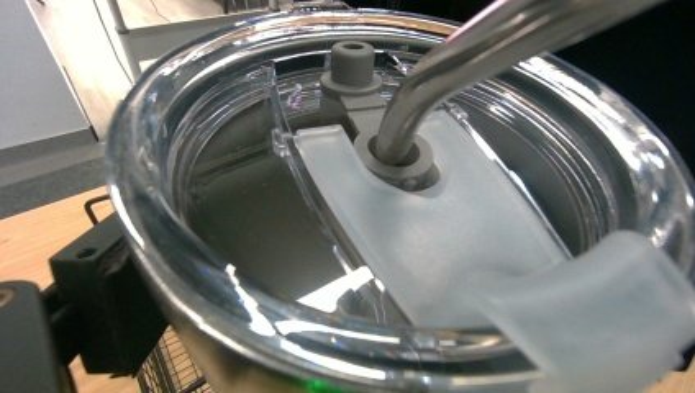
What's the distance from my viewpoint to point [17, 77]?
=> 131cm from the camera.
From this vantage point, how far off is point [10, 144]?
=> Point [10, 144] sits about 140cm away.
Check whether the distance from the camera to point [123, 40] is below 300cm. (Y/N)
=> Y
